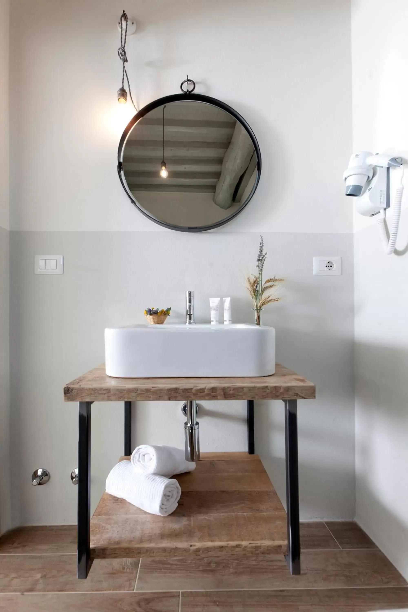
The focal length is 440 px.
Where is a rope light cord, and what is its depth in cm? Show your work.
Position in the image: (123, 55)
Endpoints: (123, 10), (136, 111)
Apparent size = √((136 − 123)² + (111 − 10)²) = 102 px
Physical size ≈ 41.6 cm
Distance from the camera = focal length × physical size / apparent size = 440 × 41.6 / 102 = 179.5 cm
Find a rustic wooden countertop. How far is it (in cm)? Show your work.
Position in the image: (188, 387)
Endpoints: (63, 389), (313, 387)
Apparent size = √((313 − 63)² + (389 − 387)²) = 250 px
Physical size ≈ 69.4 cm
Distance from the camera = focal length × physical size / apparent size = 440 × 69.4 / 250 = 122.1 cm
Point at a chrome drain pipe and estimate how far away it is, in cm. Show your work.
Position in the image: (191, 432)
Endpoints: (191, 399), (192, 461)
Apparent size = √((192 − 191)² + (461 − 399)²) = 62 px
Physical size ≈ 21.5 cm
Distance from the camera = focal length × physical size / apparent size = 440 × 21.5 / 62 = 152.6 cm
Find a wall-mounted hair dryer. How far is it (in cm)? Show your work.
Position in the image: (375, 189)
Endpoints: (363, 151), (393, 250)
Apparent size = √((393 − 363)² + (250 − 151)²) = 103 px
Physical size ≈ 38.1 cm
Distance from the camera = focal length × physical size / apparent size = 440 × 38.1 / 103 = 162.8 cm
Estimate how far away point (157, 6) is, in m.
1.85
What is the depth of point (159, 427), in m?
1.86
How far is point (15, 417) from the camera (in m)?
1.83
